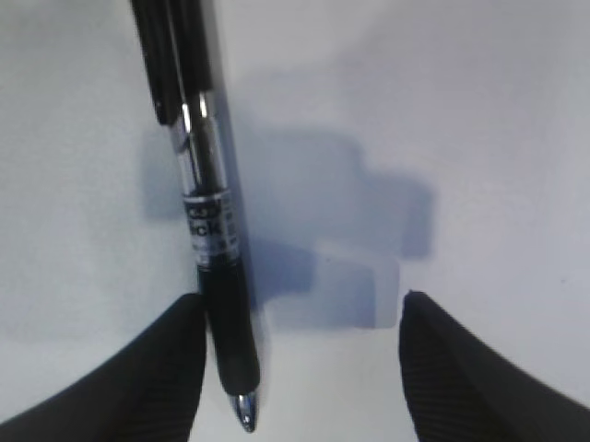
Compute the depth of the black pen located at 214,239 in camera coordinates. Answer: 110 mm
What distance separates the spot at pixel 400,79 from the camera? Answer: 109 mm
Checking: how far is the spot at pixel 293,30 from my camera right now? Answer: 105 mm
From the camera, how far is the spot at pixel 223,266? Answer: 113 mm
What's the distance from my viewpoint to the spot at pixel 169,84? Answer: 101 mm
